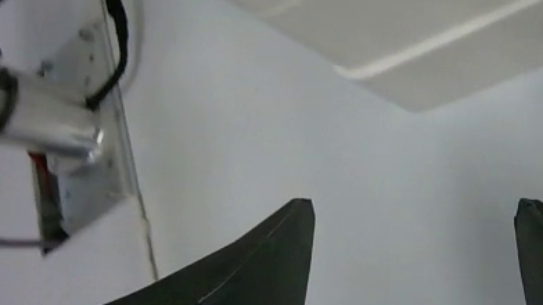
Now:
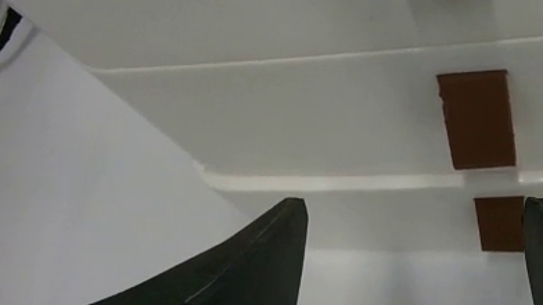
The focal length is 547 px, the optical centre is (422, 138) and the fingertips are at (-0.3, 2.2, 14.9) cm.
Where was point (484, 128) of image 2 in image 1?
out of view
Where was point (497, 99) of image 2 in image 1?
out of view
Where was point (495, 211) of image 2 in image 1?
out of view
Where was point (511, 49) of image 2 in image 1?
out of view
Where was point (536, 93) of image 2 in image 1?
out of view
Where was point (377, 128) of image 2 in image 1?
out of view
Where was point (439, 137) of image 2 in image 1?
out of view
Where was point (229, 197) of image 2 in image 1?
[365, 84]
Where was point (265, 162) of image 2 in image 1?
[386, 43]
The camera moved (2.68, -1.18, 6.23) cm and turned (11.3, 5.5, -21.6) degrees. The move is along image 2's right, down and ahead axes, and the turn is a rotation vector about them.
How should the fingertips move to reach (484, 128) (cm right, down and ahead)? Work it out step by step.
Match in image 1: out of view, so can't triangulate
Depth by eye ≈ 16.4 cm
Right of the camera = (x - centre x) · depth / focal length = (484 - 422) · 16.4 / 547 = 1.9 cm
Down from the camera = (y - centre y) · depth / focal length = (128 - 138) · 16.4 / 547 = -0.3 cm
Offset = (right, down, depth) - fingertips = (1.9, -0.3, 16.4) - (-0.3, 2.2, 14.9) = (2.2, -2.5, 1.5) cm
Between the fingers? no
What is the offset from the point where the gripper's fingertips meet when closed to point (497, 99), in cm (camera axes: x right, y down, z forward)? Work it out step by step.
Match in image 1: out of view, so can't triangulate
Depth by eye ≈ 15.6 cm
Right of the camera = (x - centre x) · depth / focal length = (497 - 422) · 15.6 / 547 = 2.1 cm
Down from the camera = (y - centre y) · depth / focal length = (99 - 138) · 15.6 / 547 = -1.1 cm
Offset = (right, down, depth) - fingertips = (2.1, -1.1, 15.6) - (-0.3, 2.2, 14.9) = (2.4, -3.3, 0.7) cm
Between the fingers? no
